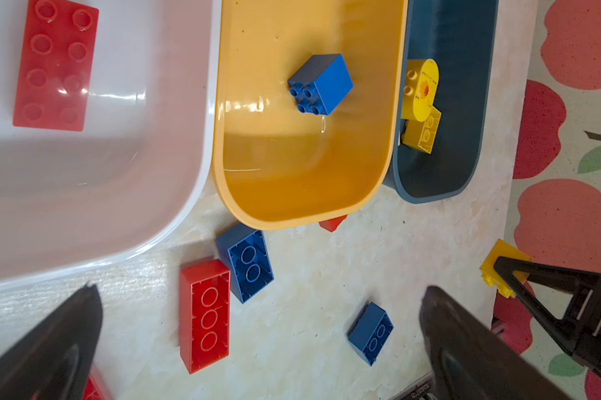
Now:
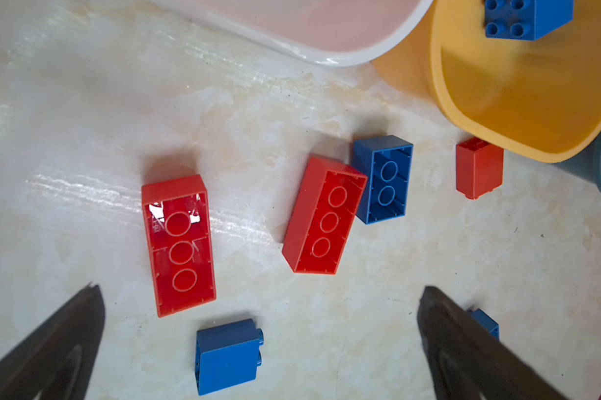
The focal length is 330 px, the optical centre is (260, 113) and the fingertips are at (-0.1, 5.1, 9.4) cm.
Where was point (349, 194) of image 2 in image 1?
[219, 289]
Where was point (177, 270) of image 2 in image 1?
out of view
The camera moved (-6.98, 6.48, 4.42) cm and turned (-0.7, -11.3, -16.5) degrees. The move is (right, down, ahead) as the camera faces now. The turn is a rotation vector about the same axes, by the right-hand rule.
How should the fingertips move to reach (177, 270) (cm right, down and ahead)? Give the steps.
Same point in image 1: out of view, so can't triangulate
Depth ≈ 17.4 cm
Right of the camera ≈ -4.4 cm
Down from the camera ≈ 7.7 cm
From the fingertips = (right, down, depth) − fingertips = (-4.4, 7.7, 17.4) − (-0.1, 5.1, 9.4) = (-4.3, 2.6, 8.0) cm
Between the fingers? no
